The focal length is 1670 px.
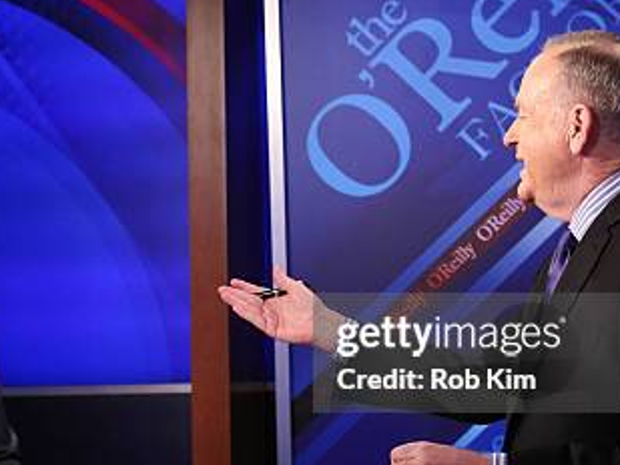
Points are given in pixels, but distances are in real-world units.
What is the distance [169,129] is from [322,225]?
0.68 m

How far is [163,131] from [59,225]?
0.37m

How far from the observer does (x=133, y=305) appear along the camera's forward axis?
4.31m

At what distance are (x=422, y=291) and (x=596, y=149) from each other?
4.40ft

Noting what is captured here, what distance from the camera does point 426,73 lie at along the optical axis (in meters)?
3.81

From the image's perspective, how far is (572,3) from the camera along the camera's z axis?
3738 millimetres

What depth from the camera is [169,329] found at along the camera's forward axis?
4.30 m

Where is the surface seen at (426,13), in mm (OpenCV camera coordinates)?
(263, -498, 3801)

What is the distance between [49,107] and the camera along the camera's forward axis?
4.35 meters

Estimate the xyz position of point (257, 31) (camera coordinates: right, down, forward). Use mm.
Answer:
(-134, -517, 4273)

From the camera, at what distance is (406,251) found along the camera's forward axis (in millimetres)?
3808

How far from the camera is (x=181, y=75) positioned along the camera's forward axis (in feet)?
14.1

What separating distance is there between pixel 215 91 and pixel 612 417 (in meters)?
1.85

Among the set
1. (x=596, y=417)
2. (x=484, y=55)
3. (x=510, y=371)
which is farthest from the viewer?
(x=484, y=55)

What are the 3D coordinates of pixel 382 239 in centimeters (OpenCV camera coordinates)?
(16, 2, 381)

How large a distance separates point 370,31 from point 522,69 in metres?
0.36

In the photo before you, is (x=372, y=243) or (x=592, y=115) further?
(x=372, y=243)

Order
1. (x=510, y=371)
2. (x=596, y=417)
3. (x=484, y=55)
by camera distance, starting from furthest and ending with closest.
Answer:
(x=484, y=55) > (x=510, y=371) > (x=596, y=417)

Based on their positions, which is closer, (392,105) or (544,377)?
(544,377)

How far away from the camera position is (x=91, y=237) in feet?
14.2

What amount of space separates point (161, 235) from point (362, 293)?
2.41ft

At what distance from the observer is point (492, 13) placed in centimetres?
377

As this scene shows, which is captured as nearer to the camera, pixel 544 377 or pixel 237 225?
pixel 544 377
